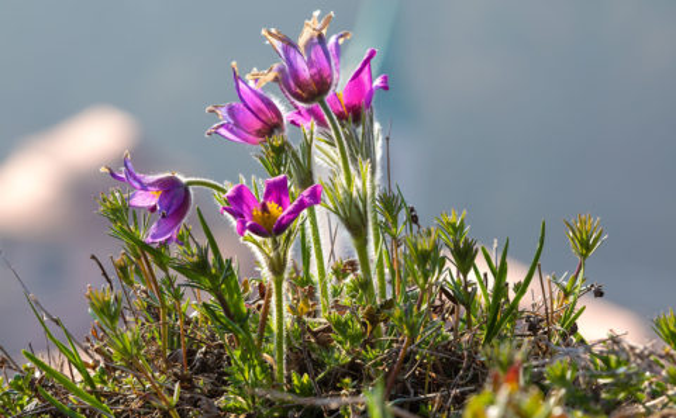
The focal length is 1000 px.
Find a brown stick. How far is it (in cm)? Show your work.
Location: (396, 368)
Endpoints: (385, 399), (409, 337)
Apparent size = sqrt((409 - 385)^2 + (399 - 337)^2) = 66 px
Physical size: about 3.0 cm
Depth = focal length * physical size / apparent size = 1000 * 3.0 / 66 = 45.5 cm
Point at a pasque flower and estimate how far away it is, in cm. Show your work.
Location: (345, 97)
Endpoints: (297, 125), (386, 75)
Apparent size = sqrt((386 - 297)^2 + (125 - 75)^2) = 102 px
Physical size: about 5.8 cm
Depth = focal length * physical size / apparent size = 1000 * 5.8 / 102 = 56.9 cm
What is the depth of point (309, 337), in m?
0.546
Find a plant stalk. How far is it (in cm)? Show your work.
Location: (279, 328)
Endpoints: (279, 275), (282, 384)
Apparent size = sqrt((282 - 279)^2 + (384 - 275)^2) = 109 px
Physical size: about 5.4 cm
Depth = focal length * physical size / apparent size = 1000 * 5.4 / 109 = 49.5 cm
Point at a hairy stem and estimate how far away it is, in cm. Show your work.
Location: (318, 261)
Endpoints: (311, 206), (326, 315)
Apparent size = sqrt((326 - 311)^2 + (315 - 206)^2) = 110 px
Physical size: about 6.3 cm
Depth = focal length * physical size / apparent size = 1000 * 6.3 / 110 = 57.3 cm
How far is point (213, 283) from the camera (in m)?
0.493
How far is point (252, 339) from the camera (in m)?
0.507
